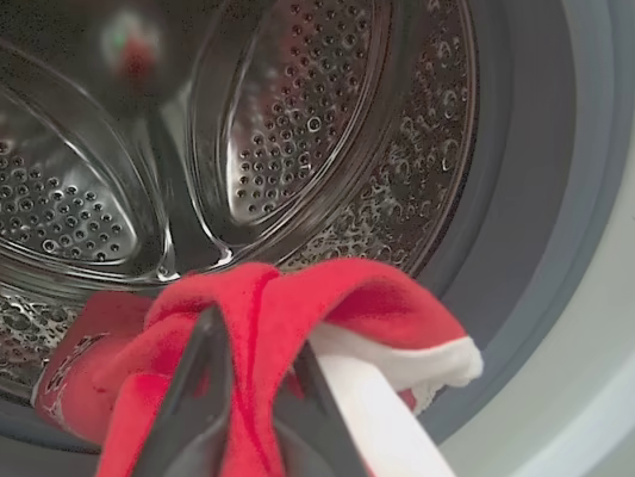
(1) What's the z-distance of point (304, 167) from the camera (cm)?
Solution: Its depth is about 55.0 centimetres.
(2) Please compute the straight-line distance between the drum located at (13, 104) and point (212, 112). (Unit: cm)
Solution: approx 15.9 centimetres
(3) is the drum located at (13, 104) more distant from the lens than point (309, 191)
Answer yes or no.
Solution: no
(4) Quick sanity check: point (197, 242) more than 110 centimetres out from the camera? Answer yes or no.
Solution: no
(5) Say how far point (623, 144) is from point (159, 117). (Unit: cm)
Solution: That's roughly 36.1 centimetres.
(6) From where this photo was taken, how far away is point (623, 144) (cm)?
Solution: Depth: 20.9 centimetres.
(7) What is the Euclidean distance between point (304, 167) and point (309, 191) (cm)?
Solution: The distance is about 2.3 centimetres.
